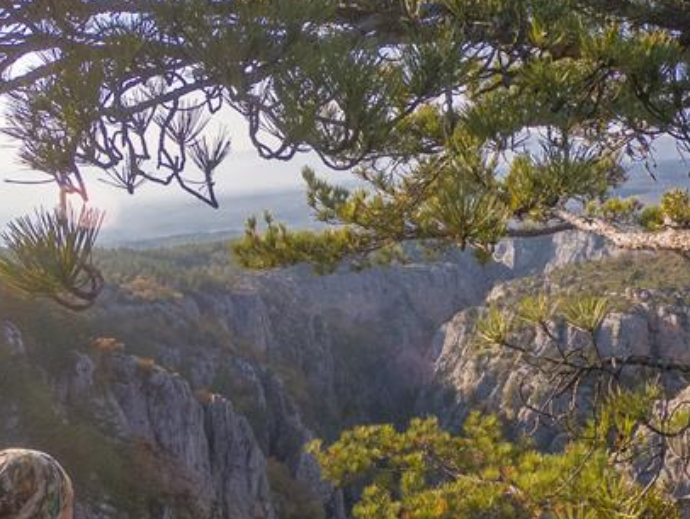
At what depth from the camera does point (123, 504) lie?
1007 inches

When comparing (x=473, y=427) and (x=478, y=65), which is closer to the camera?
(x=478, y=65)

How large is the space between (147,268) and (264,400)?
1146 inches

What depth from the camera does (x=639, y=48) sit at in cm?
297

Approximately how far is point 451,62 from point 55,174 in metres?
1.23

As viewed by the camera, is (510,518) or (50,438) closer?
(510,518)

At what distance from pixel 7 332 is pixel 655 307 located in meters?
28.1

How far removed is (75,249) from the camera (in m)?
2.24

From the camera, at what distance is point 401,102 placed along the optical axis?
255 cm

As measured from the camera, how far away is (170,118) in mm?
2579

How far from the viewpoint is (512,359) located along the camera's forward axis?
4387mm

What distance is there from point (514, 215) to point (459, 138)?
38 cm

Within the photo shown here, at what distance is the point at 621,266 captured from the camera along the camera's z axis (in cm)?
5024

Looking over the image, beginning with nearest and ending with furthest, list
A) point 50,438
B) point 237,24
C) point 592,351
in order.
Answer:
point 237,24, point 592,351, point 50,438

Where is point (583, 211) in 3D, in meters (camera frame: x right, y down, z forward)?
(1.58, -0.31, 5.08)

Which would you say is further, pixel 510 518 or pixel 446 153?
pixel 510 518

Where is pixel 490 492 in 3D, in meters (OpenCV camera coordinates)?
(0.99, 1.58, 5.12)

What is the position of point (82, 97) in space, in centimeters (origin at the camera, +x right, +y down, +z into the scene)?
(-72, -43, 245)

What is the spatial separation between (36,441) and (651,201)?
23230 millimetres

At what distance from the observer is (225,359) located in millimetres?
51247

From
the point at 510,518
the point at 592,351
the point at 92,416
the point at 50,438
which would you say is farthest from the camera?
the point at 92,416

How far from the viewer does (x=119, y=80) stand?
8.57 feet

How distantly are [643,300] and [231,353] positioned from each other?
2717cm
